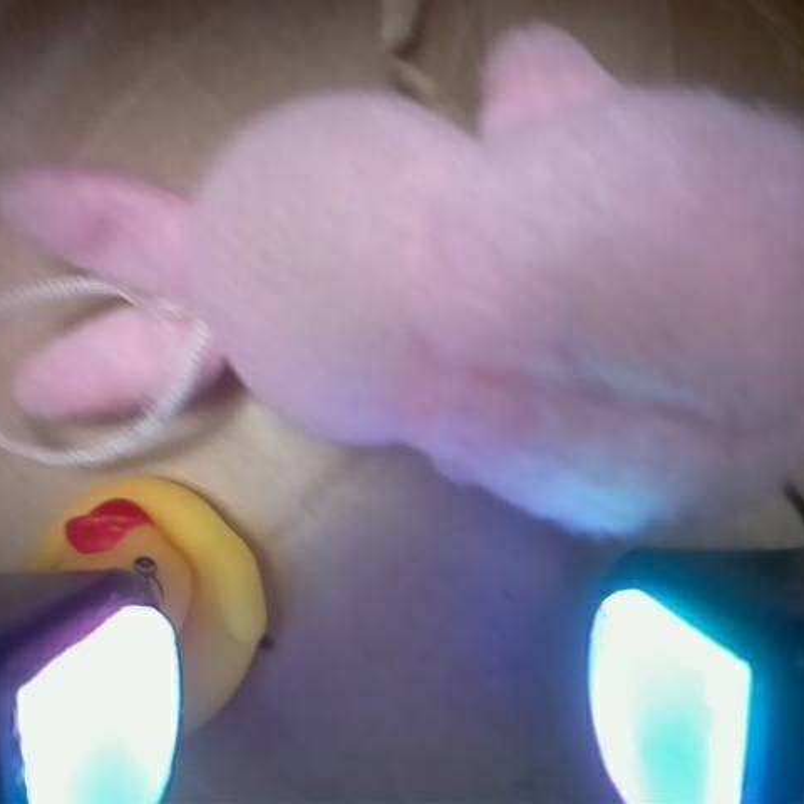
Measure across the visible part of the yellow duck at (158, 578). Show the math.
Real span ≈ 3.3 cm
Edges: (81, 498), (247, 670)
Apparent span = √((247 − 81)² + (670 − 498)²) = 239 px
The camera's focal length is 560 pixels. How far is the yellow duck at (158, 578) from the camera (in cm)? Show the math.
Depth = focal length × real span / apparent span = 560 × 3.3 / 239 = 7.7 cm
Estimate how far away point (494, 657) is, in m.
0.074
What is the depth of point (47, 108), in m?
0.078
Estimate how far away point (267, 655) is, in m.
0.074
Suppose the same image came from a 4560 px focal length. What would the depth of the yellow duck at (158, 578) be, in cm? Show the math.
Depth = focal length × real span / apparent span = 4560 × 3.3 / 239 = 63.0 cm
